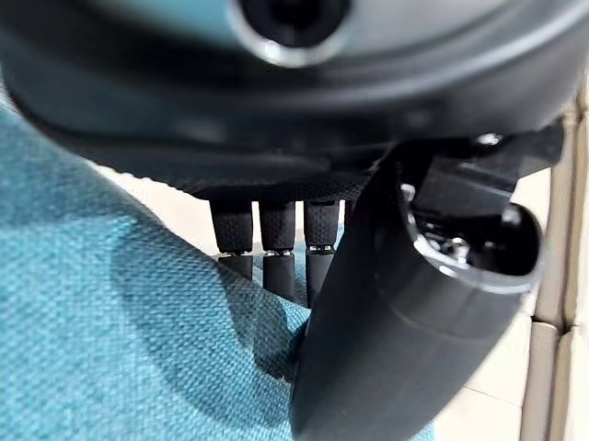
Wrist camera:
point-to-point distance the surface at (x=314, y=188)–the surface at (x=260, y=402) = 7 centimeters.
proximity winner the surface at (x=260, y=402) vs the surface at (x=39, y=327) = The surface at (x=39, y=327).
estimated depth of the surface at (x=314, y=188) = 9 centimeters.
